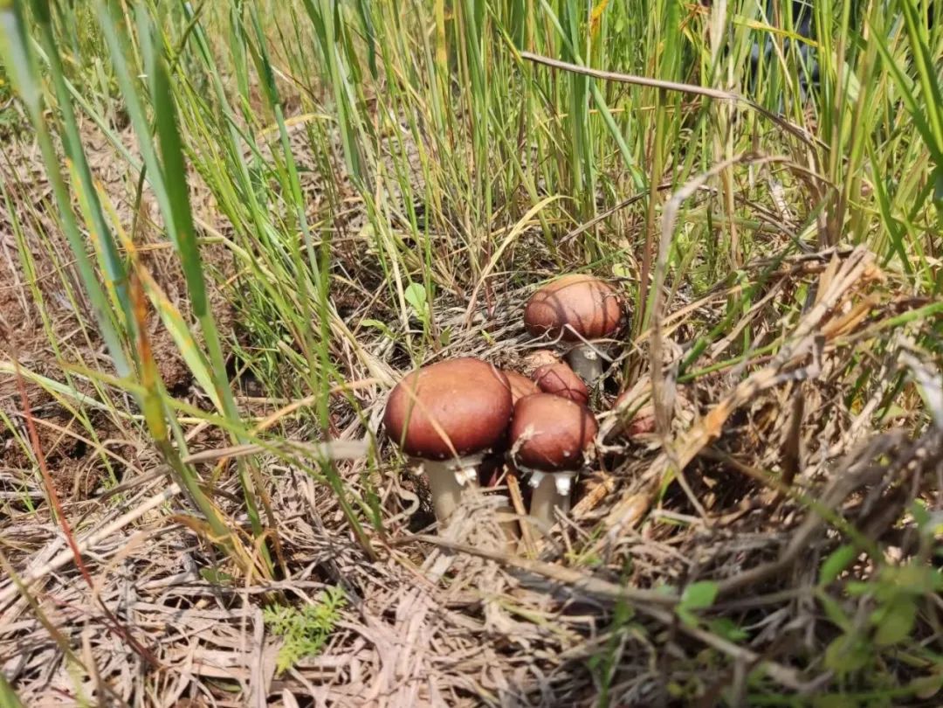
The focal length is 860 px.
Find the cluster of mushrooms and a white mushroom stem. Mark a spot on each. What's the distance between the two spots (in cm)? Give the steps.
Cluster of mushrooms: pixel (512, 405), depth ≈ 41.6 cm
White mushroom stem: pixel (450, 482), depth ≈ 42.7 cm
Offset in the image plane ≈ 5.0 cm
Depth offset = 42.7 - 41.6 = 1.1 cm
Straight-line distance = √(offset in the image plane² + depth offset²) = √(5.0² + 1.1²) = 5.1 cm
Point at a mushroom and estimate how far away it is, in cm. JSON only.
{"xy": [449, 423], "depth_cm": 39.1}
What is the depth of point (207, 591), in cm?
41.4
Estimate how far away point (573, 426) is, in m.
0.400
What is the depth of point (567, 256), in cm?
58.1
